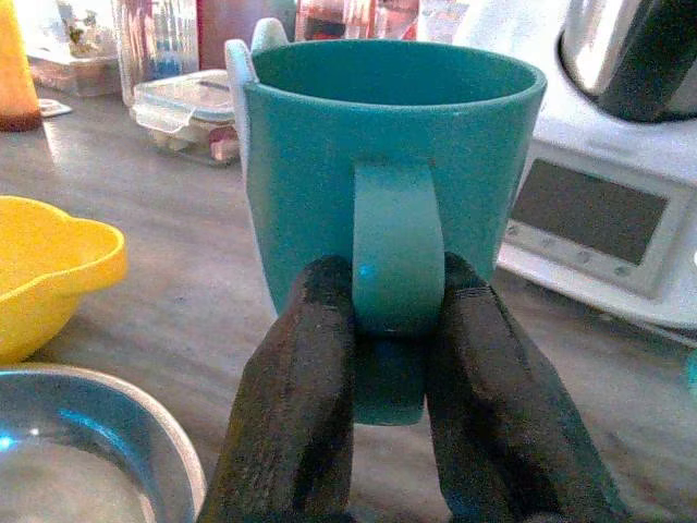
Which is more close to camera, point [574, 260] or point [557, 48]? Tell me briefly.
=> Point [574, 260] is nearer the lens.
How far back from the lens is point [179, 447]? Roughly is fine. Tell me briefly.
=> About 16cm from the camera.
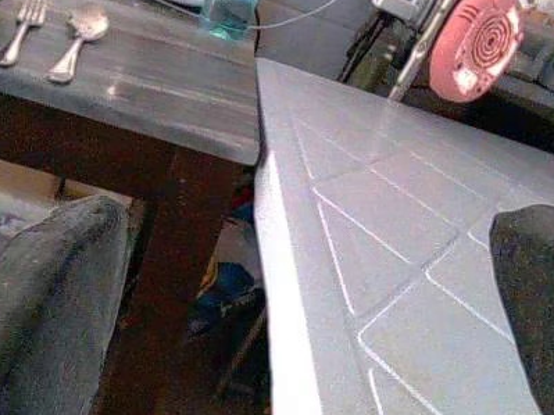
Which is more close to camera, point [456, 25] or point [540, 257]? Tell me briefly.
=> Point [540, 257] is nearer the lens.
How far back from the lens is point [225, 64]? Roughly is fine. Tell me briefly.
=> About 66cm from the camera.
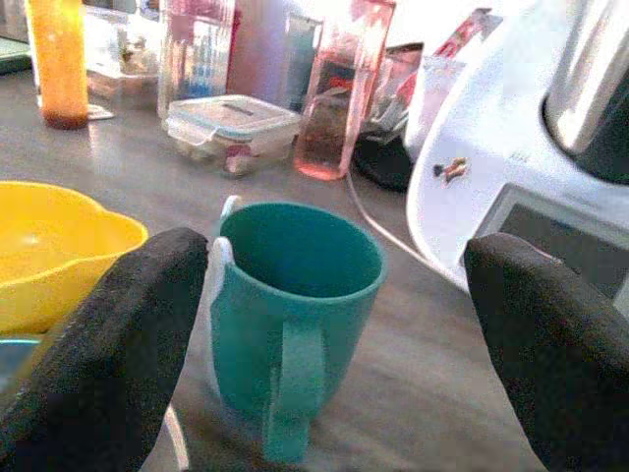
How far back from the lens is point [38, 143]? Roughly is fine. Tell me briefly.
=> About 43cm from the camera.
